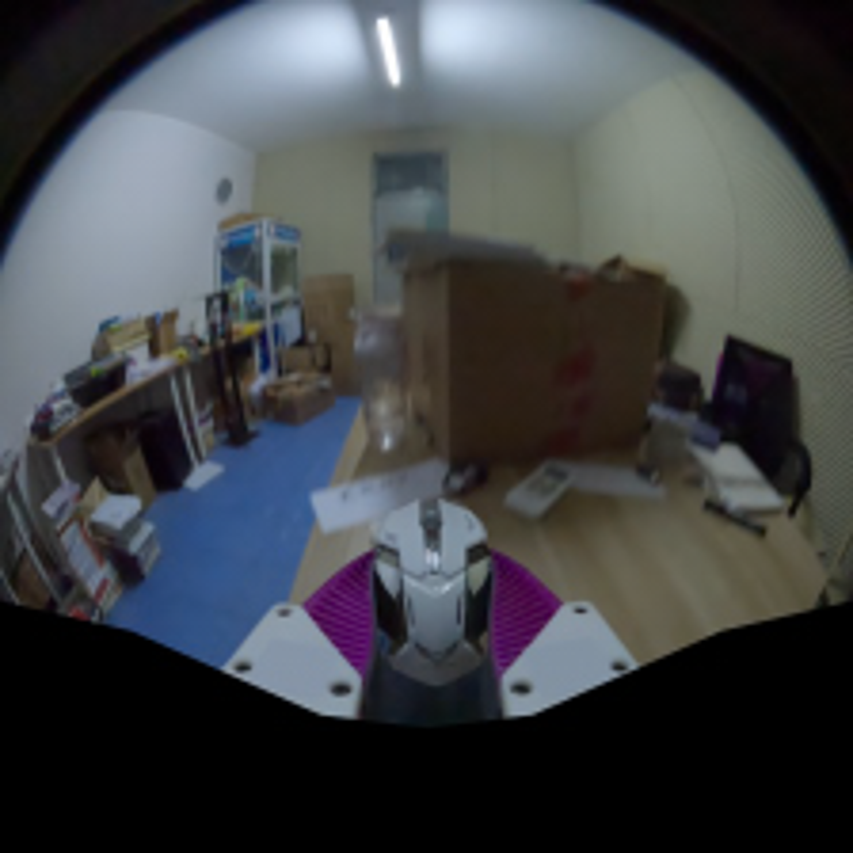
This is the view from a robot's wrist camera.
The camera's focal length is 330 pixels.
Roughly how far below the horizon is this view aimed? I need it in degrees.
24

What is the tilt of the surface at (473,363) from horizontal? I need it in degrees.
90

